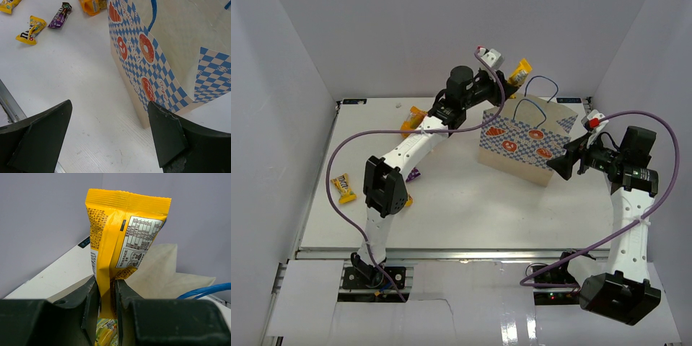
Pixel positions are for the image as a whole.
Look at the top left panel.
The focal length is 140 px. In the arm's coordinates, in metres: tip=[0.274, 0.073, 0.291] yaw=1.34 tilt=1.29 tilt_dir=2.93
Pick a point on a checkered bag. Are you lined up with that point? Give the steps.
Checkered bag: pixel (144, 61)
Where the gripper would land, going straight down: (118, 131)
Error right in the image ≈ 0.050 m
Error up in the image ≈ 0.092 m
Image right, in the arm's axes = (cos(yaw), sin(yaw)) = (cos(1.34), sin(1.34)) = (0.229, 0.973)
Image up, in the arm's axes = (-sin(yaw), cos(yaw)) = (-0.973, 0.229)
Move = error right × image right + error up × image up = 0.050 × (0.229, 0.973) + 0.092 × (-0.973, 0.229) = (-0.078, 0.070) m
New position = tip + move = (0.274, 0.073) + (-0.078, 0.070) = (0.196, 0.143) m
Length of the move = √((-0.078)² + 0.070²) = 0.105 m
Lined up (within 0.02 m)? 0.105 ≥ 0.02, so no
